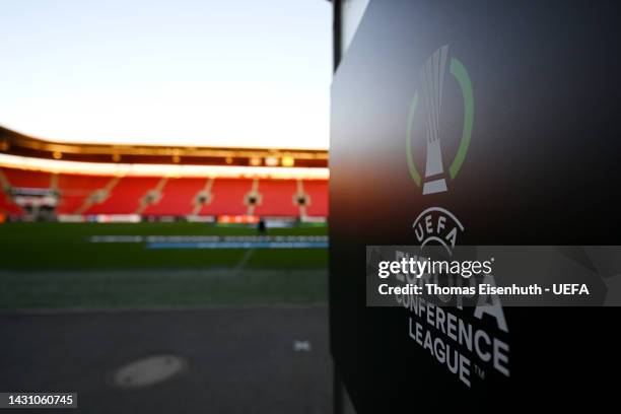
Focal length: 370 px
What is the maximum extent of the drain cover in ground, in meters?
It's about 0.60 meters long.
